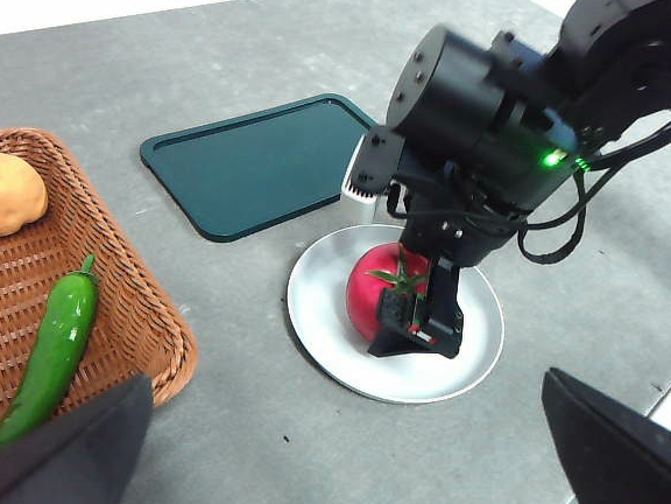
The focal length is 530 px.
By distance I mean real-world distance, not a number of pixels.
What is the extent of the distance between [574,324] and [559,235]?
0.124 metres

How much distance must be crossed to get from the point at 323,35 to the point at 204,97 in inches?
10.16

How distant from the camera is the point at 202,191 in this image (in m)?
0.526

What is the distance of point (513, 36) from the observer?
0.299m

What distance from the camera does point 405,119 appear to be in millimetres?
300

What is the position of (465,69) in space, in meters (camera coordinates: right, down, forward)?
(0.069, -0.097, 0.281)

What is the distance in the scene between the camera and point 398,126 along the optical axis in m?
0.309

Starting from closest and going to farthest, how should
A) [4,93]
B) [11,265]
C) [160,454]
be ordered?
[160,454] < [11,265] < [4,93]

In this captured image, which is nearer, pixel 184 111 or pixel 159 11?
pixel 184 111

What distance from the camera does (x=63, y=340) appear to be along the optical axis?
357 millimetres

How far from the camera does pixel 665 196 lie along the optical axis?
25.89 inches

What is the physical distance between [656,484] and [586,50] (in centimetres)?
24.0

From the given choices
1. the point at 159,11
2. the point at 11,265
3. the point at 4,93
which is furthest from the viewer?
the point at 159,11

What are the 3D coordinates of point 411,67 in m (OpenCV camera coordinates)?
(0.045, -0.110, 0.316)

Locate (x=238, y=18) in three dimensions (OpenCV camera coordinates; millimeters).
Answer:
(-146, -351, 808)

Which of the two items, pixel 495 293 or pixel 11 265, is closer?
pixel 11 265

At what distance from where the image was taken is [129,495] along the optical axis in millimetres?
334

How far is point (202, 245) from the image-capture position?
0.484 meters

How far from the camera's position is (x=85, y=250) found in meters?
0.415

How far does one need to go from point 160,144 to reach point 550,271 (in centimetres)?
42.4

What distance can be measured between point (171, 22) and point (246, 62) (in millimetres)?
136

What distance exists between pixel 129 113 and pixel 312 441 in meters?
0.426

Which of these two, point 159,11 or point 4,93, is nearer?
point 4,93
